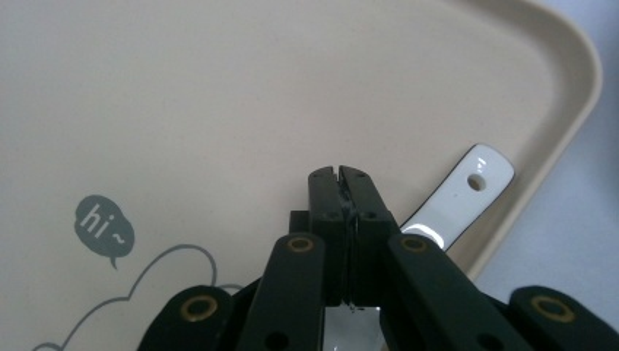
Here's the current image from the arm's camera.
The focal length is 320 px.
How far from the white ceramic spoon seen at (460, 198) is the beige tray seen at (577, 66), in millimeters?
About 75 millimeters.
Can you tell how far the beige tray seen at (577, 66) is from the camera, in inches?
About 4.8 inches.
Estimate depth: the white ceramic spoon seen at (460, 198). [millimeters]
About 108 millimeters.
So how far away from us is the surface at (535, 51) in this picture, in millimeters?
About 133 millimeters.
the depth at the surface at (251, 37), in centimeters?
About 15.2 centimeters.
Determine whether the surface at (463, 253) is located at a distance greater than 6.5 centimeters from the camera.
Yes.
